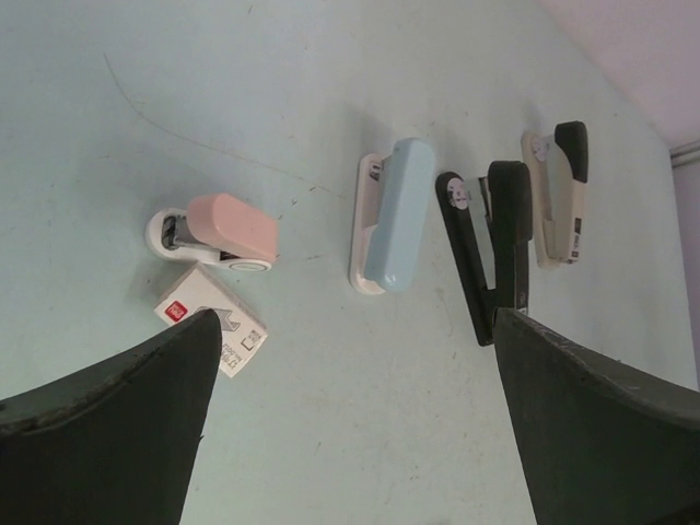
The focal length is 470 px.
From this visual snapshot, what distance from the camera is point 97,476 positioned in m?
0.081

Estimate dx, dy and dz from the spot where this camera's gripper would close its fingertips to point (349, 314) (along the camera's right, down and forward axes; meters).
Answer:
(-0.002, 0.017, 0.171)

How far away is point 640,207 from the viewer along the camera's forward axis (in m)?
0.699

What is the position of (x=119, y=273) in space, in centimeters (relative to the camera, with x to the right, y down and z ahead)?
(-11.4, 0.6, 23.6)

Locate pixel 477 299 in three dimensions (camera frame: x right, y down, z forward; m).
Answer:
(0.109, 0.031, 0.397)

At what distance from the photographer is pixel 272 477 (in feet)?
0.870

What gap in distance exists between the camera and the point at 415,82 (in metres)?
0.412

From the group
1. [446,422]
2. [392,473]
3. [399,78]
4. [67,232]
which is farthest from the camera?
[399,78]

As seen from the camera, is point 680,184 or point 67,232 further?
point 680,184

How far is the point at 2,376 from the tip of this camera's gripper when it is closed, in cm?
16.0

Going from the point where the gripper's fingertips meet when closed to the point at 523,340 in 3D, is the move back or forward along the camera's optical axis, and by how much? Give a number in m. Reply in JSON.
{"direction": "back", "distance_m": 0.027}

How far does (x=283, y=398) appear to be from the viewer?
27.8 cm

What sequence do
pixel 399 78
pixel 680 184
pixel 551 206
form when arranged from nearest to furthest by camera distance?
pixel 399 78
pixel 551 206
pixel 680 184

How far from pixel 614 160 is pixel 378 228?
0.529 metres

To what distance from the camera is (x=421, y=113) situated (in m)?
0.410

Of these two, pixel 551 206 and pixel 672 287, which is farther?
pixel 672 287

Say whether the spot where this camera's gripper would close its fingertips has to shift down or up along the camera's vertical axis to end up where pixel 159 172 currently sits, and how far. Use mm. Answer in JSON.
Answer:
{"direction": "up", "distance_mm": 67}

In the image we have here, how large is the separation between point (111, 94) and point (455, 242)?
0.274m

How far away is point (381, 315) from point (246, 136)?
152 mm

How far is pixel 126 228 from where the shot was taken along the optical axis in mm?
242

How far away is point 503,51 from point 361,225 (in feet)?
1.084

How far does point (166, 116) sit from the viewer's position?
26.6 centimetres

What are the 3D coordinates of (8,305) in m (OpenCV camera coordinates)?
(-0.148, 0.019, 0.206)

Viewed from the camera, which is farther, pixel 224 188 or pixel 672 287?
pixel 672 287

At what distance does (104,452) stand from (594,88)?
76.9 centimetres

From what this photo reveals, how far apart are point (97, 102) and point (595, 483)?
26.7 centimetres

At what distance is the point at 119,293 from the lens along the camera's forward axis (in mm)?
234
